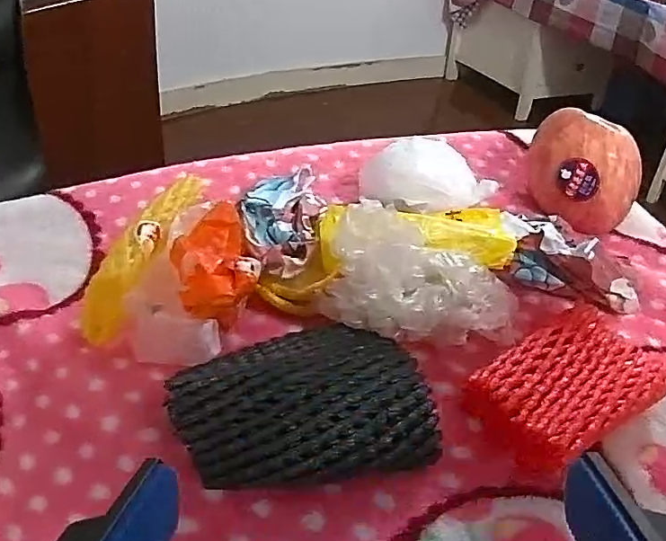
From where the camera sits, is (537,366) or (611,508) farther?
(537,366)

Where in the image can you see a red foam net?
[567, 387]

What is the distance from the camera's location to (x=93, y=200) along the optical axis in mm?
314

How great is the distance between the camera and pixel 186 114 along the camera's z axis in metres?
1.545

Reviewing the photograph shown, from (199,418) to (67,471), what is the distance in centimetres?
7.0

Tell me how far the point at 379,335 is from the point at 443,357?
43 millimetres

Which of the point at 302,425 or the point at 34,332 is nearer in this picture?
the point at 302,425

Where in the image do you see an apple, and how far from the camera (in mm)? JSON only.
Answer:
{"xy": [584, 181], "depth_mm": 304}

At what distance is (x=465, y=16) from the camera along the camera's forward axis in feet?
5.593

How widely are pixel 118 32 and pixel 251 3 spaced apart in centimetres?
91.6

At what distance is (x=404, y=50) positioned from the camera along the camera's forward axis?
5.865 ft

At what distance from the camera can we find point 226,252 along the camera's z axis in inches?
8.85

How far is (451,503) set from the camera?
0.631 ft

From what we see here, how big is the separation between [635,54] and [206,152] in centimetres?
113.8

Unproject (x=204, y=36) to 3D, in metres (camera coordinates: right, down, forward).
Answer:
(-0.368, -0.662, 1.438)

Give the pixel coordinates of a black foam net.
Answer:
[304, 405]

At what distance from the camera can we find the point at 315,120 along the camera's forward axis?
5.126 feet

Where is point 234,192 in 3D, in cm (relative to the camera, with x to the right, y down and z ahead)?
(-6.0, -4.7, 32.9)

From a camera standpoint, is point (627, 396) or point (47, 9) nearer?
point (627, 396)

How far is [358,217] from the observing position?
205 millimetres
